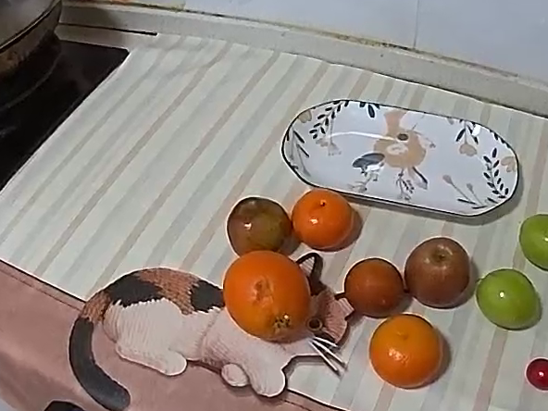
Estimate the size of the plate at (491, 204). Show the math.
True size: about 28.3 cm
Edge pixels: (283, 135), (519, 181)
Size in pixels = sqrt((519 - 283)^2 + (181 - 135)^2) = 240 px
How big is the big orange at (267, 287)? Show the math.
True size: about 8.0 cm
Edge pixels: (267, 251), (267, 341)
Size in pixels = 341 - 251 = 90 px
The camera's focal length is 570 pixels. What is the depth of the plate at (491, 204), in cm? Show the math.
Depth = focal length * true size / size in pixels = 570 * 28.3 / 240 = 67.2 cm
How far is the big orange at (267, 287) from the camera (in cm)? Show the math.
Depth = focal length * true size / size in pixels = 570 * 8.0 / 90 = 50.7 cm
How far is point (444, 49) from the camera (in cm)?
73.3
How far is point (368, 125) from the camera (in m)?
0.703
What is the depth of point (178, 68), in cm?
81.2
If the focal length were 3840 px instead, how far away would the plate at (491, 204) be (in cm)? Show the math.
Depth = focal length * true size / size in pixels = 3840 * 28.3 / 240 = 452.8 cm
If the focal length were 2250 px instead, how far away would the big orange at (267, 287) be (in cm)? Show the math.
Depth = focal length * true size / size in pixels = 2250 * 8.0 / 90 = 200.0 cm
